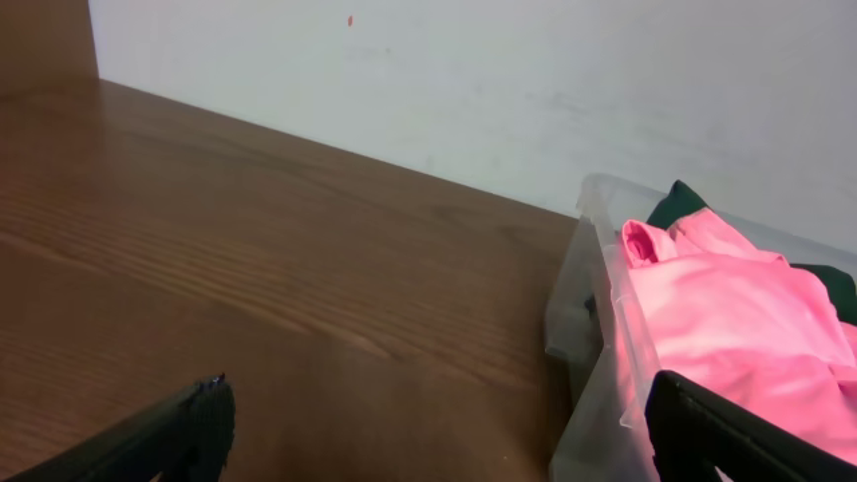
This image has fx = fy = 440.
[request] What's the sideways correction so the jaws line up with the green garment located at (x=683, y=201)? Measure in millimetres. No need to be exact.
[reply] right by 197
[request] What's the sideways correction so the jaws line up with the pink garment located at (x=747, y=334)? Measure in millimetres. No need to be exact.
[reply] right by 156
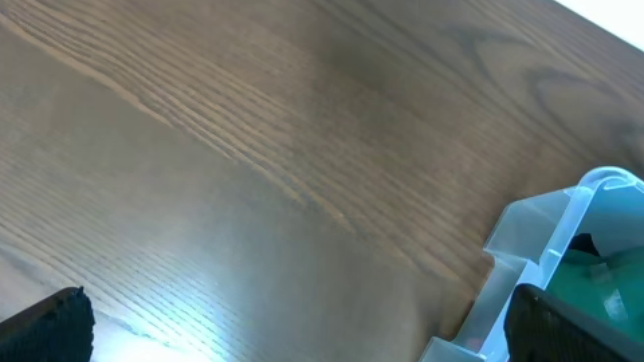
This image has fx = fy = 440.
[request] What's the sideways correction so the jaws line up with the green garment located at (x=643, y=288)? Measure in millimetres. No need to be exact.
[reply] right by 274
